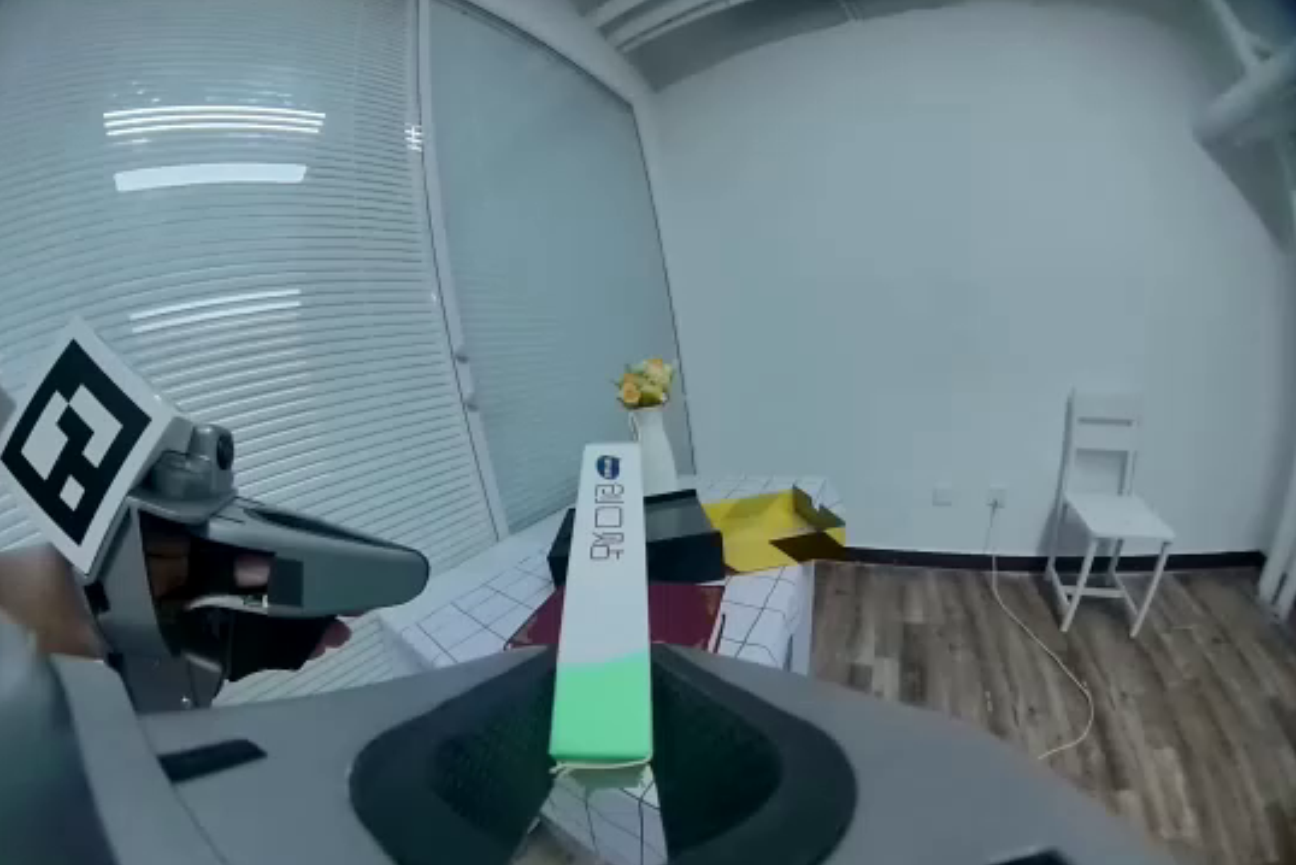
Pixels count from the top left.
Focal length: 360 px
The width of the bandage box is 24 millimeters.
The depth of the bandage box is 97 millimeters.
